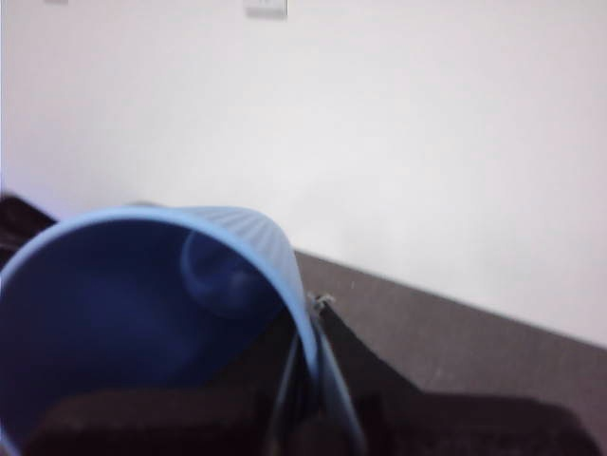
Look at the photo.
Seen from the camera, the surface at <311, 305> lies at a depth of 5.0 inches.
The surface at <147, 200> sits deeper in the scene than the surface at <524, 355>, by 16.1 inches.
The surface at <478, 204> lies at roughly 29.1 inches from the camera.
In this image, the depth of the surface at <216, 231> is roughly 3.8 inches.
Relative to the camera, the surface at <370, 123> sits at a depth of 29.8 inches.
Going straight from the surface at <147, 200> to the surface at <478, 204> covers 32.1 inches.
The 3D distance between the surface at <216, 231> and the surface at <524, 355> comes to 29.7 inches.
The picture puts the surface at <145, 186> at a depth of 44.0 inches.
